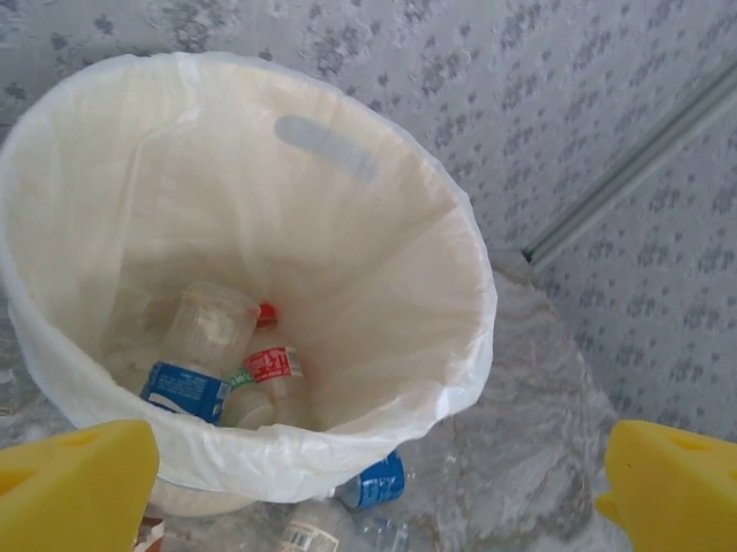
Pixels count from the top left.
- Which side should the red label near column 272, row 363 be moved toward, right or left in this photo, to come in line with the gripper?
A: right B: left
- A
- So in this frame, is the gripper off to the right or the left of the blue label near column 188, row 390?
A: left B: right
- B
- Would a 10 cm forward shift leave the gripper's fingertips beyond the red label near column 272, row 363?
A: Yes B: No
- B
